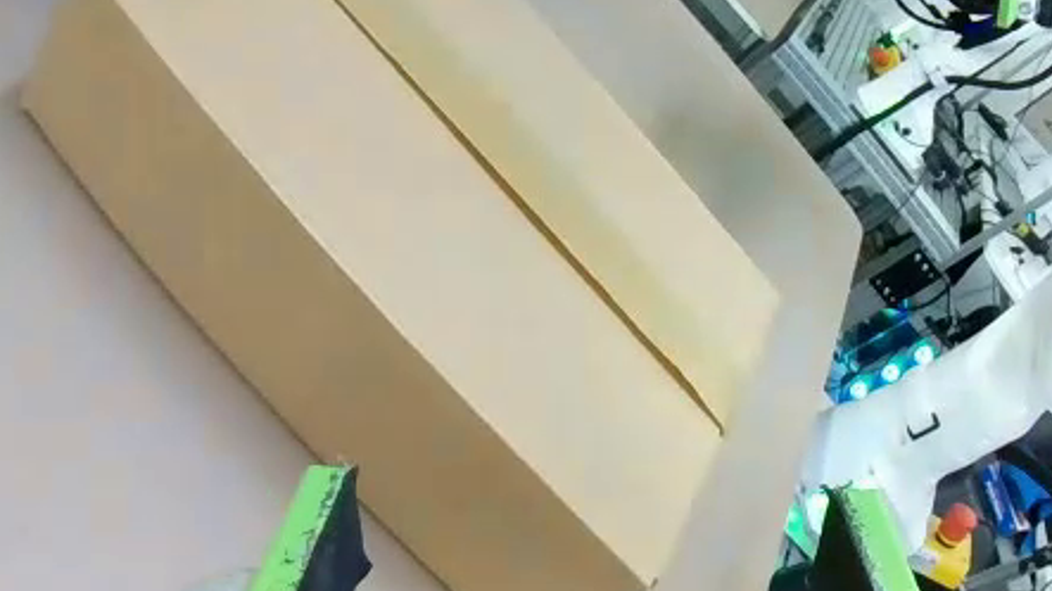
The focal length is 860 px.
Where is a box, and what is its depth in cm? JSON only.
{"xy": [347, 245], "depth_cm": 31.2}
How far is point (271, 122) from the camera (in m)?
0.320
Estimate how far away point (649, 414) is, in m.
0.366
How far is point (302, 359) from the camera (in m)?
0.330
